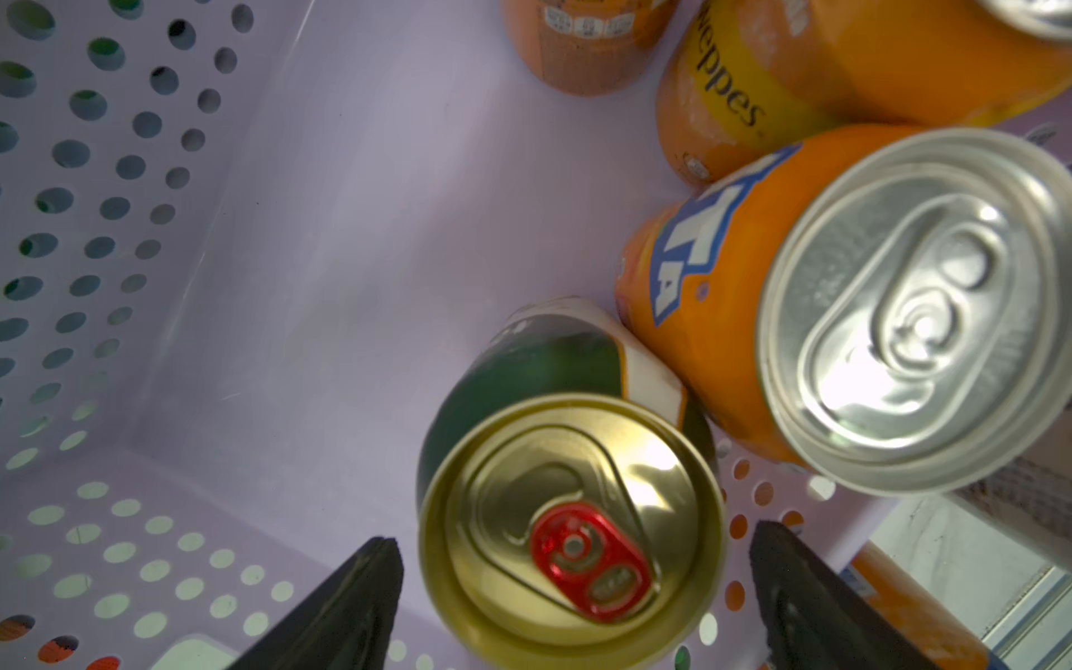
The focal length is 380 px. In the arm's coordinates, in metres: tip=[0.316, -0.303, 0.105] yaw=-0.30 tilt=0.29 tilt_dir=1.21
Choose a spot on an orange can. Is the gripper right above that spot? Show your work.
Orange can: pixel (779, 71)
Going straight down, the gripper lands at: (550, 548)
Error right in the picture ≈ 0.053 m
Error up in the picture ≈ 0.107 m
Picture right, in the arm's axes = (cos(yaw), sin(yaw)) = (cos(-0.30), sin(-0.30)) = (0.955, -0.296)
Picture up, in the arm's axes = (-sin(yaw), cos(yaw)) = (0.296, 0.955)
Move = error right × picture right + error up × picture up = 0.053 × (0.955, -0.296) + 0.107 × (0.296, 0.955) = (0.082, 0.086) m
New position = tip + move = (0.316, -0.303) + (0.082, 0.086) = (0.398, -0.217) m
Length of the move = √(0.082² + 0.086²) = 0.119 m
Lined up (within 0.02 m)? 0.119 ≥ 0.02, so no
